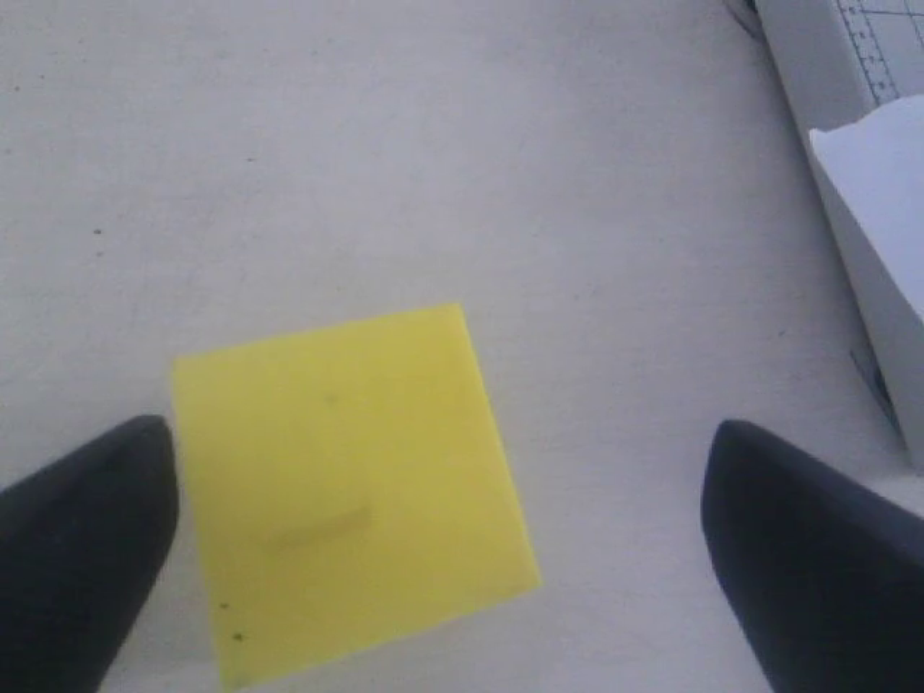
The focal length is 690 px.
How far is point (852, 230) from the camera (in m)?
0.227
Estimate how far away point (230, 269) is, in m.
0.209
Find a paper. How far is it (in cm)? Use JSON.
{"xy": [351, 490], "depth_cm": 13.4}
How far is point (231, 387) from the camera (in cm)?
13.7
